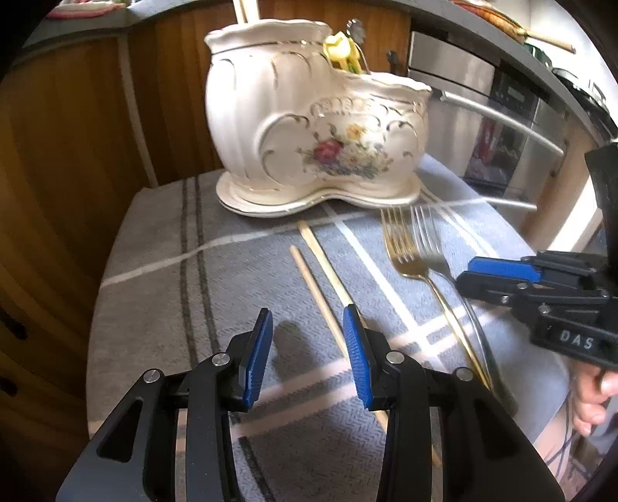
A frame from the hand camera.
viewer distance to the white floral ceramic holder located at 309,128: 13.1 cm.
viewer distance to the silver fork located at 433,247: 18.1 cm.
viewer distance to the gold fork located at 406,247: 17.9 cm.
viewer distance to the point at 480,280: 12.6 cm.
